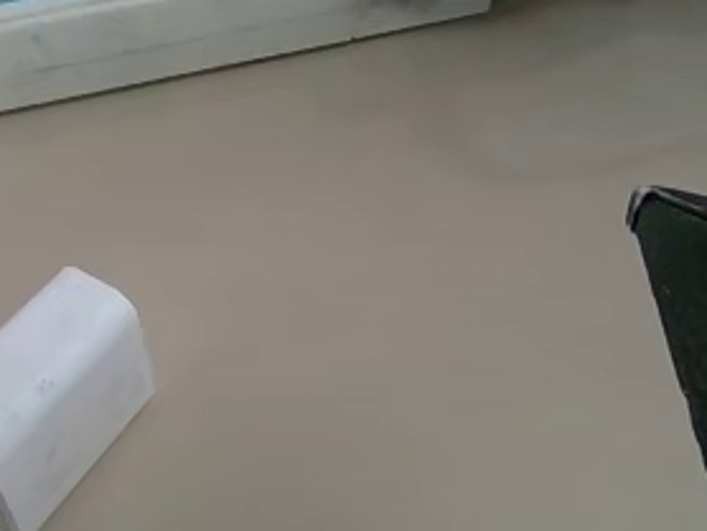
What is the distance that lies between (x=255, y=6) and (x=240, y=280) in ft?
0.321

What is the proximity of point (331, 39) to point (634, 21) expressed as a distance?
0.099m

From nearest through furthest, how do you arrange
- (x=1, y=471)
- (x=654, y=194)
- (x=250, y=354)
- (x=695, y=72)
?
(x=654, y=194) < (x=1, y=471) < (x=250, y=354) < (x=695, y=72)

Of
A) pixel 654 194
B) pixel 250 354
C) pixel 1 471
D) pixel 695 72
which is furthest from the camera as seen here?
pixel 695 72

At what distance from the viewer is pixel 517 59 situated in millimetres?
322

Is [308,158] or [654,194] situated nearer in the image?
[654,194]

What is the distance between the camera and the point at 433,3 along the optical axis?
32.7 centimetres

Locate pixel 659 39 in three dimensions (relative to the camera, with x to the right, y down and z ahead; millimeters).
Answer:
(97, -73, 328)

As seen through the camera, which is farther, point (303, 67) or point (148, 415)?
point (303, 67)

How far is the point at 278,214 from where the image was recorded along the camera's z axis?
0.904ft

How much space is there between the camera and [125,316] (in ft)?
0.697

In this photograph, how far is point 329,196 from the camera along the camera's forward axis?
280mm

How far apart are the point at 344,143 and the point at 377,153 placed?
11 millimetres

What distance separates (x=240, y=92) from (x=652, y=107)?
124 mm

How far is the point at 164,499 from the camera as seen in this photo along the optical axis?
21.8 cm

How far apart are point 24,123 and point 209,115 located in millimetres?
59

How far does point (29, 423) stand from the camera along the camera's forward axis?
19.7cm

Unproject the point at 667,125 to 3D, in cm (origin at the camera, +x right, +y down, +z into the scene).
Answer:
(9.0, -4.1, 30.1)

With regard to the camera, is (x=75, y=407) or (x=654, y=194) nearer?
(x=654, y=194)

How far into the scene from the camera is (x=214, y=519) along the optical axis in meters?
0.216

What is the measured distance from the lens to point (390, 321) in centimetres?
25.2

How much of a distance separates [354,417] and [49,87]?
148 millimetres

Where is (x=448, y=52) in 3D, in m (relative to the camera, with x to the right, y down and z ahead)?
(0.030, -0.069, 0.324)
